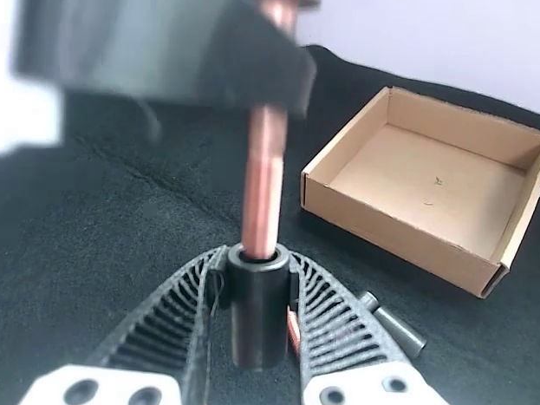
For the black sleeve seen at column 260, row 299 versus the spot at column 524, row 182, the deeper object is the spot at column 524, row 182.
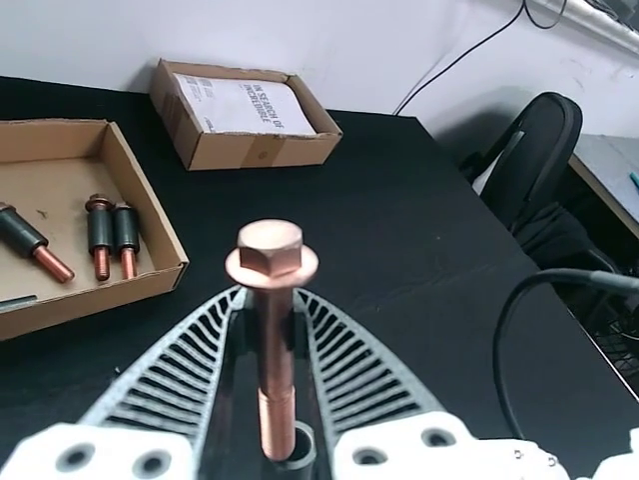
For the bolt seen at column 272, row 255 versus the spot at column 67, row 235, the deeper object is the spot at column 67, row 235.
